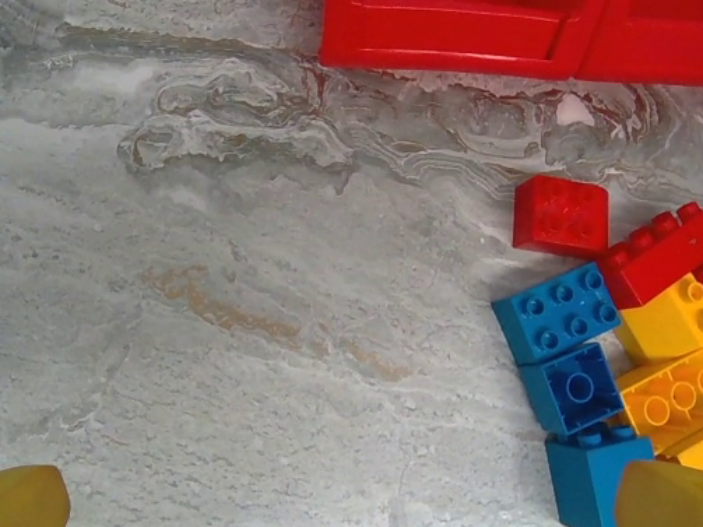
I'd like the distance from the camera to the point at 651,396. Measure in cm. approximately 24.9 cm
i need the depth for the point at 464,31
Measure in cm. approximately 23.9 cm
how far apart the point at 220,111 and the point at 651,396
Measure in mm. approximately 236 mm
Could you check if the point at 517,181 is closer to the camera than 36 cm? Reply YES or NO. YES
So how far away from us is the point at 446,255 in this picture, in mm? approximately 263 mm
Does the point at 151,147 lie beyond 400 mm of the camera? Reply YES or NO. NO
